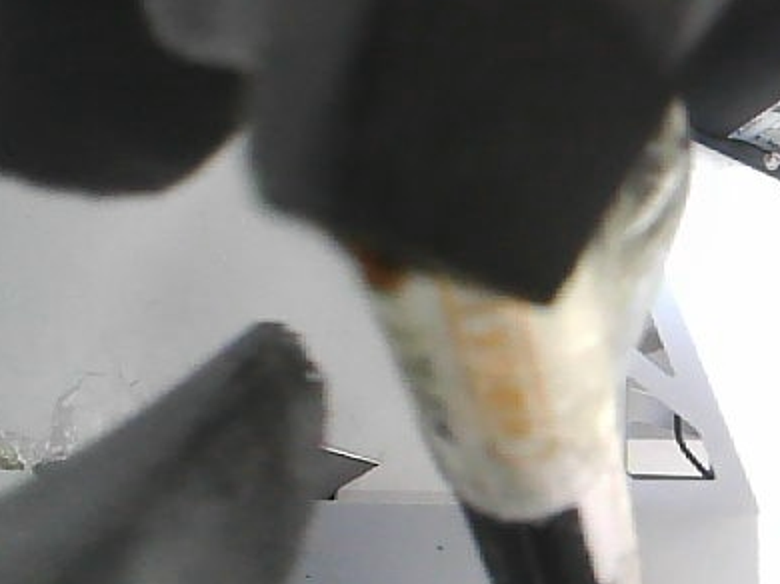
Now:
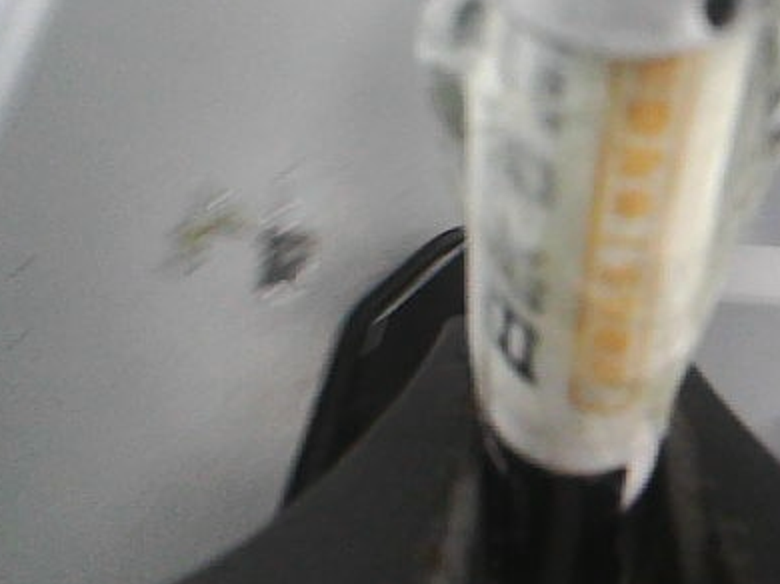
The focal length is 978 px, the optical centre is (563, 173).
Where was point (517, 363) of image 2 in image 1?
on the gripper
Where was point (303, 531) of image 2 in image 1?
on the gripper
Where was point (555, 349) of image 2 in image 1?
moved
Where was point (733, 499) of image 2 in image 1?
on the gripper
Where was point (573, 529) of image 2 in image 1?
on the gripper
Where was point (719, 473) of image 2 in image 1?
on the gripper
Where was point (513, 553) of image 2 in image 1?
on the gripper
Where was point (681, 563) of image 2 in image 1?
on the gripper
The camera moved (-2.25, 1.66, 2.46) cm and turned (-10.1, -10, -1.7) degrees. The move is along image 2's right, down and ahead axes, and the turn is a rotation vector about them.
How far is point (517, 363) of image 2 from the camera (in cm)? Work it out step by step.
In image 1: it moves with the camera, so can't triangulate
Estimated depth ~ 7.9 cm
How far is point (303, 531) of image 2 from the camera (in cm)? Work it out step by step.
In image 1: it moves with the camera, so can't triangulate
Estimated depth ~ 7.2 cm
